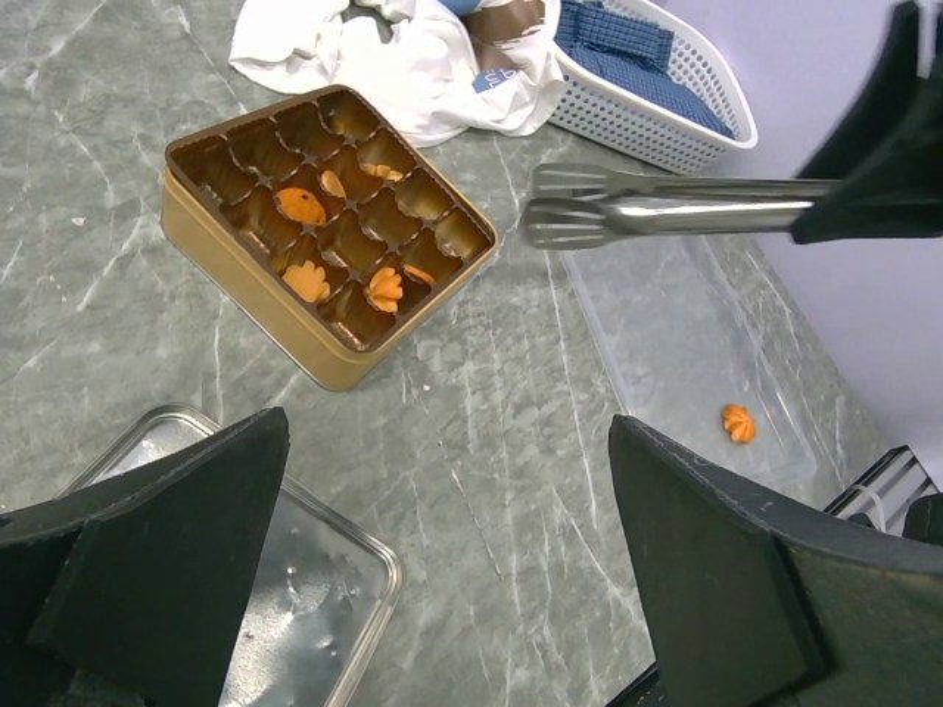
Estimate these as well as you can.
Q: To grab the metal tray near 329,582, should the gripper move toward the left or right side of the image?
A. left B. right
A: A
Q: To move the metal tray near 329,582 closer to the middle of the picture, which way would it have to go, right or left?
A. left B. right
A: B
